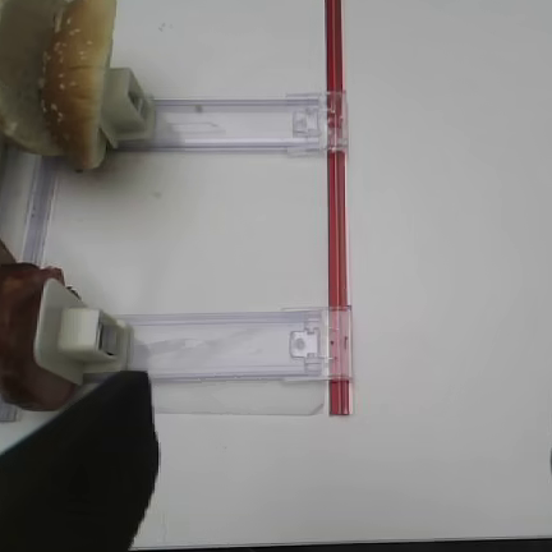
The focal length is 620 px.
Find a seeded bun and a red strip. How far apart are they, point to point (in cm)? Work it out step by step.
Seeded bun: pixel (76, 64), depth ≈ 28.7 cm
Red strip: pixel (336, 160), depth ≈ 36.6 cm
Gap across the image ≈ 12.1 cm
Depth gap = 36.6 - 28.7 = 7.9 cm
Straight-line distance = √(gap across the image² + depth gap²) = √(12.1² + 7.9²) = 14.5 cm
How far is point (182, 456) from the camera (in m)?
0.31
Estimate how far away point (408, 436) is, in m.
0.31
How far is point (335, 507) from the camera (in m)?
0.30
